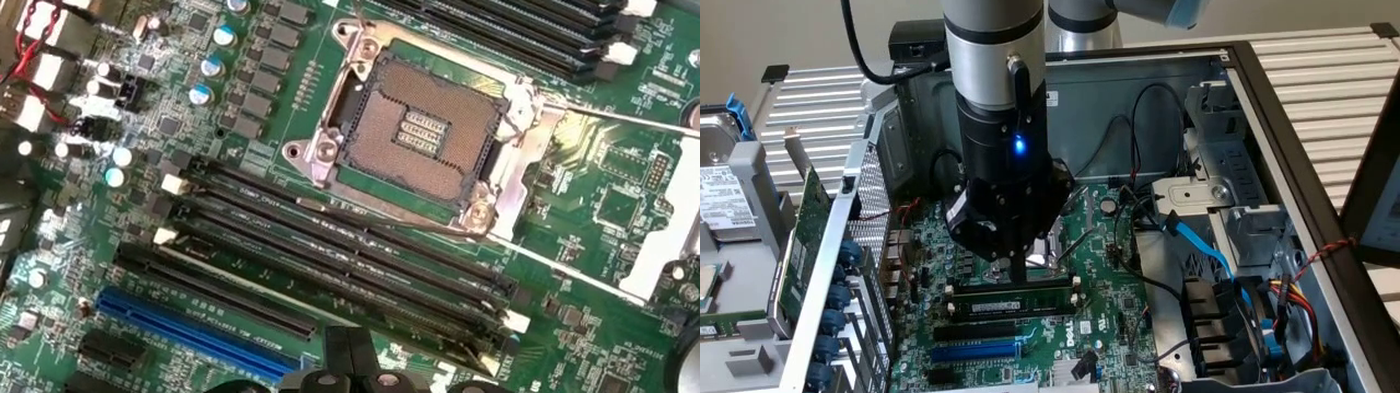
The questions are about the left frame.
| the processor socket at (429, 125) est. width | 8.7 cm |
| the processor socket at (429, 125) distance from viewpoint | 20.9 cm |
